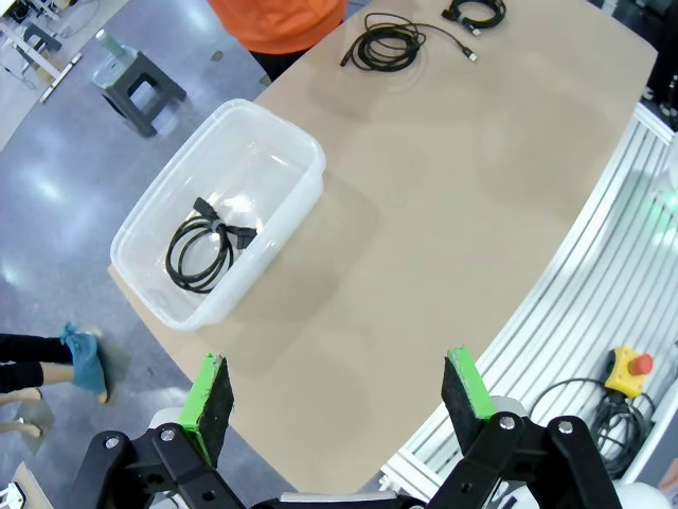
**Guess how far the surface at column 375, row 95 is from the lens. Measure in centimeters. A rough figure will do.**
Its depth is about 65 cm.

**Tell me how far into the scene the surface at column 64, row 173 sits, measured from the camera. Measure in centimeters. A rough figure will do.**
197 cm or so.

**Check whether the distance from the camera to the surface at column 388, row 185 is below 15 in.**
no

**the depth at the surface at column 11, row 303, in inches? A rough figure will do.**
The depth is 72 in.

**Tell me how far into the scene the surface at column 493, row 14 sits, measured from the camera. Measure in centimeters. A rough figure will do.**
About 66 cm from the camera.

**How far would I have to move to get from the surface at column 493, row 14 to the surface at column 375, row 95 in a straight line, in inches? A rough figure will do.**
They're about 14 in apart.

